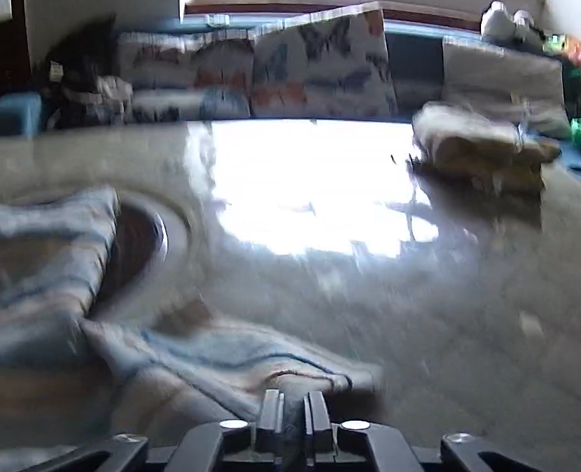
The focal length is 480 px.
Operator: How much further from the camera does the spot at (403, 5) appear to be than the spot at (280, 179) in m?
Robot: 2.03 m
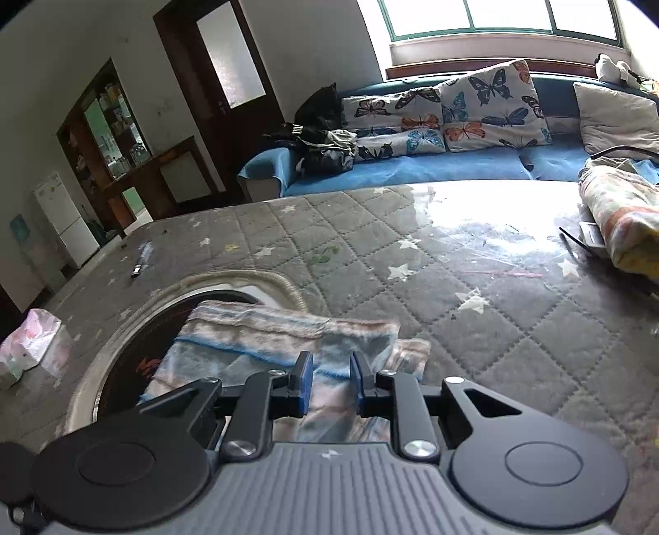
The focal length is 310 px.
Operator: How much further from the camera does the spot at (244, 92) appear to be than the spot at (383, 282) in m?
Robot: 2.04 m
